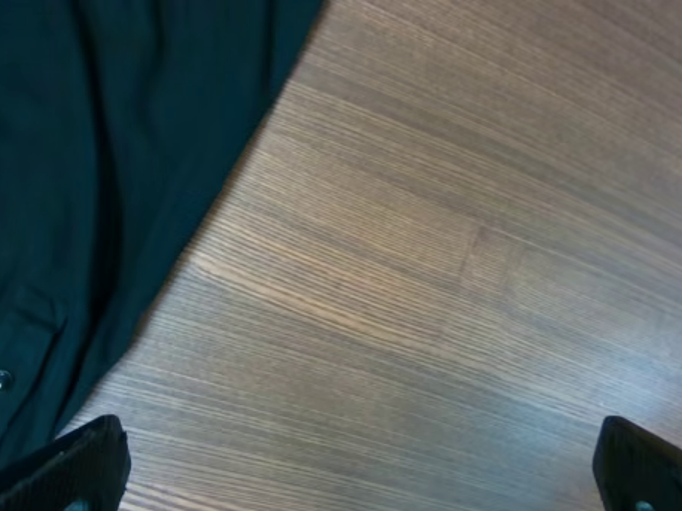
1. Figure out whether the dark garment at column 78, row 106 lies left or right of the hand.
left
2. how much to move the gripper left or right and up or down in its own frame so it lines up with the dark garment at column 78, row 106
15.4 cm left and 3.7 cm up
